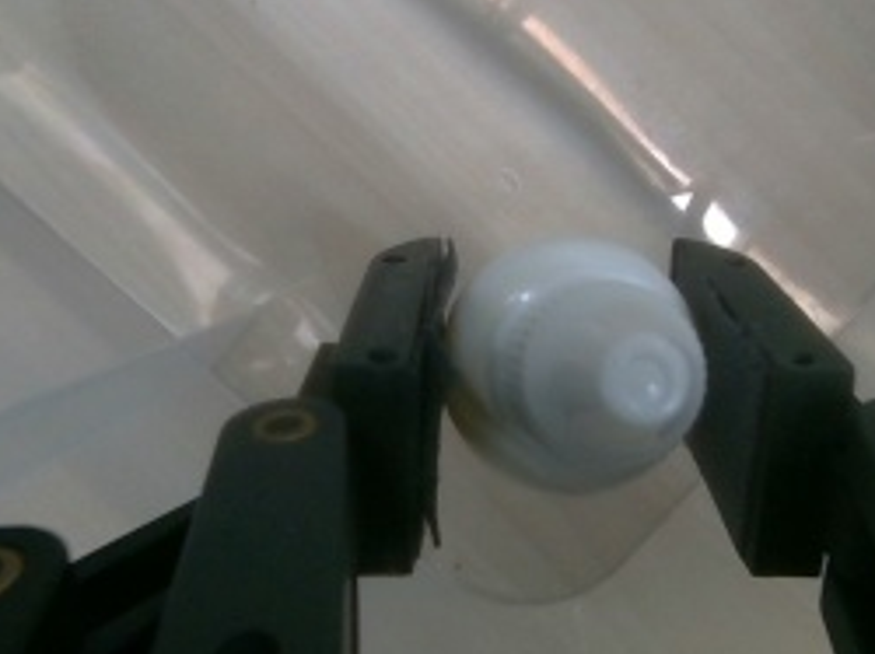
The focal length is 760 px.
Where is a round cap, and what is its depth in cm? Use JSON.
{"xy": [579, 361], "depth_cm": 7.3}
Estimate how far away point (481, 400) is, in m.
0.083
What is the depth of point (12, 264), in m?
0.153
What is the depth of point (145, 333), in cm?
15.5
